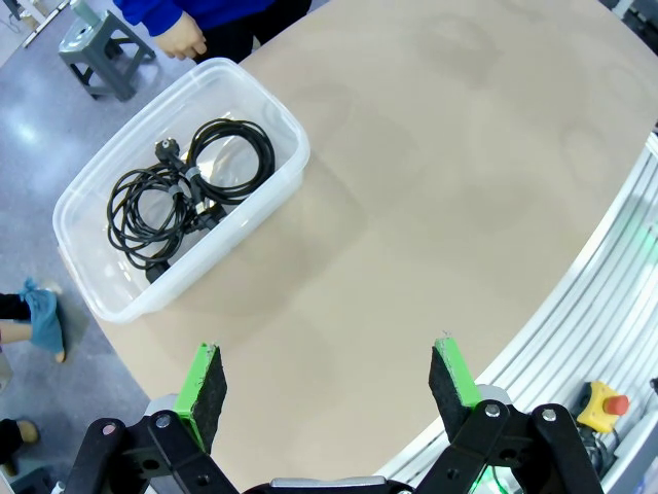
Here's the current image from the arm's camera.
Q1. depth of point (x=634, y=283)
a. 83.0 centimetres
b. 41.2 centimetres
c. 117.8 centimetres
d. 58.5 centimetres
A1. d

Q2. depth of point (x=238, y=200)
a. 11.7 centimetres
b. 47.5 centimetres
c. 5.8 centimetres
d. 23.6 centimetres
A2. b

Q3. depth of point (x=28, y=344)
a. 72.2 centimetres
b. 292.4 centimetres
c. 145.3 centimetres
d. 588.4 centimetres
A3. c

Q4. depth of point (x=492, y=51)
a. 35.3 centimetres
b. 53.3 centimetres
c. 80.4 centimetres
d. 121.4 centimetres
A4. b

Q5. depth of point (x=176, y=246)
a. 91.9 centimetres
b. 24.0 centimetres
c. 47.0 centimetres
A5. c

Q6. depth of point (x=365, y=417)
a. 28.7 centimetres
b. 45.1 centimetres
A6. b

